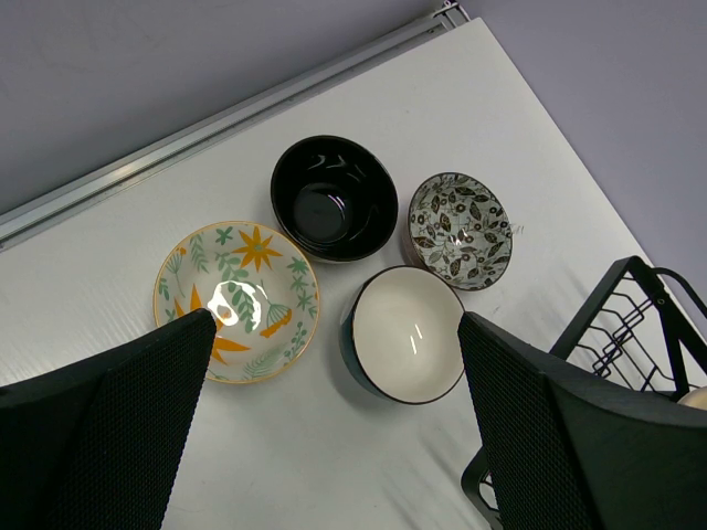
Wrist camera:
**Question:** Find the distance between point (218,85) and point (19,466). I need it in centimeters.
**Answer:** 39.5

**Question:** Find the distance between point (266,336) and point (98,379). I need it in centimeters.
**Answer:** 27.5

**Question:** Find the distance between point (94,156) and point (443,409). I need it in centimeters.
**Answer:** 39.0

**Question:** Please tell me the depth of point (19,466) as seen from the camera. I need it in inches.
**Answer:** 2.5

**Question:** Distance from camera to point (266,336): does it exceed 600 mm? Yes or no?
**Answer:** No.

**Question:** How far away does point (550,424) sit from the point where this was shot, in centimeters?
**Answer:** 8.1

